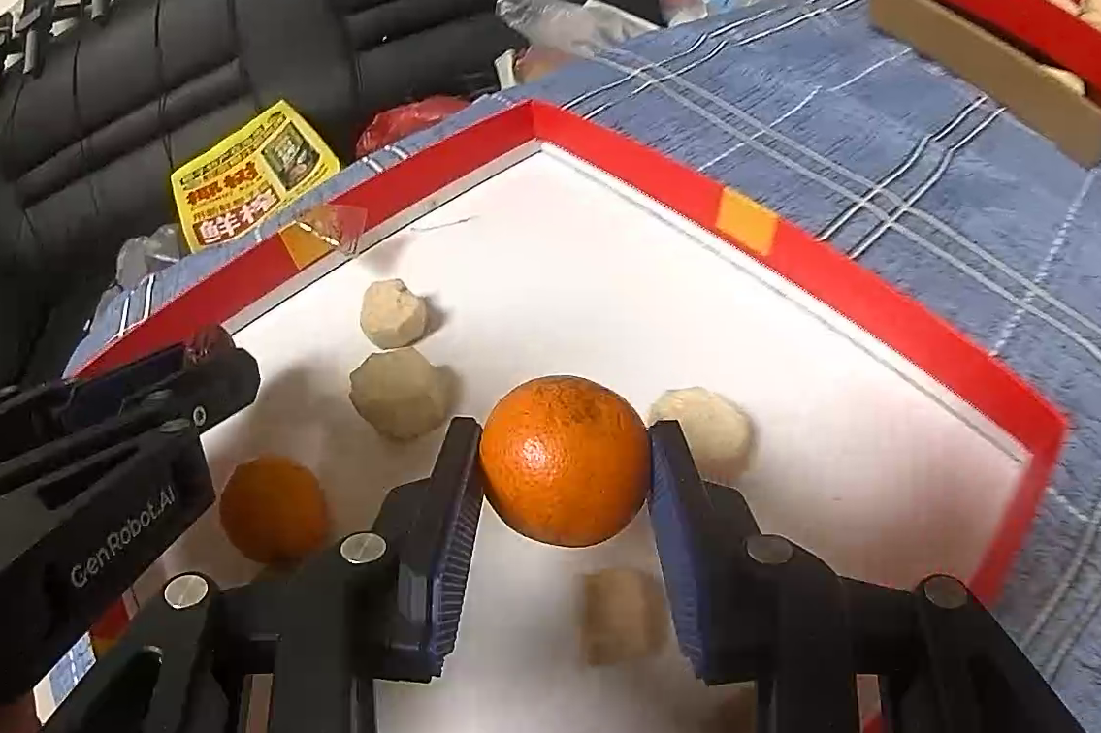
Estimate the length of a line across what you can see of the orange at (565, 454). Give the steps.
Actual span ≈ 3.1 cm
Edge pixels: (565, 375), (565, 547)
Span in pixels = 547 - 375 = 172 px
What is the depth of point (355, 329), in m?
0.219
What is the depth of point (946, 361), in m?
0.160
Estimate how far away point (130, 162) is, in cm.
88.1
